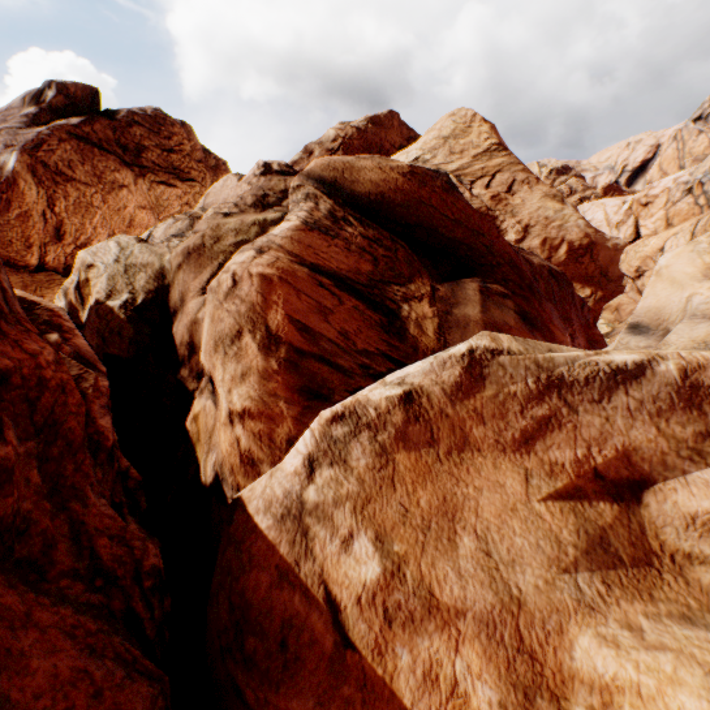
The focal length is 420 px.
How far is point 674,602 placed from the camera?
3582 millimetres

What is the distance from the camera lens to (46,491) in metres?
4.55

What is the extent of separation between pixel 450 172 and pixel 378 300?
1360 inches

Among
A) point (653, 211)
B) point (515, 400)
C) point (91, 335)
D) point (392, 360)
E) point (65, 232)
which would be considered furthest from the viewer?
point (653, 211)

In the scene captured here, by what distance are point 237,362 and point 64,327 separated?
3079 millimetres

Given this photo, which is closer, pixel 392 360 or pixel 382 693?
pixel 382 693

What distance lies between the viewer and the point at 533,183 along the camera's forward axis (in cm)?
3732

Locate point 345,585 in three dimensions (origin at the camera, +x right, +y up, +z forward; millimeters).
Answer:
(-74, -2112, 3983)

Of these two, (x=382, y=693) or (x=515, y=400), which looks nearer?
(x=382, y=693)

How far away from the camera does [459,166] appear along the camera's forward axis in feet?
130

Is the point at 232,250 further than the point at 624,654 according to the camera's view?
Yes

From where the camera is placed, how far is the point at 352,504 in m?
4.32

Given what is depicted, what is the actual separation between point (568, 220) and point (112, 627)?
38.3 m

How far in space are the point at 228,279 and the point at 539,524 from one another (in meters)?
6.29

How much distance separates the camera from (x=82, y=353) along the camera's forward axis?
737cm

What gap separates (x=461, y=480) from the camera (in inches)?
172

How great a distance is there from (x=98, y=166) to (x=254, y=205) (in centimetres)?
2204

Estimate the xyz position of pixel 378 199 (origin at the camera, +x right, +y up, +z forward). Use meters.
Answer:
(0.61, 3.95, 10.33)

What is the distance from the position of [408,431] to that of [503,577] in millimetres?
1588

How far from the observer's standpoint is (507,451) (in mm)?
4410

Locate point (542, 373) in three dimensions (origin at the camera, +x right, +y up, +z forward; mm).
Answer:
(1978, -182, 4332)

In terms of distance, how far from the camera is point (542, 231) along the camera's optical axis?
33842 millimetres

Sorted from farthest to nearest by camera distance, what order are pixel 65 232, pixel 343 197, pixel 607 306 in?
1. pixel 607 306
2. pixel 65 232
3. pixel 343 197
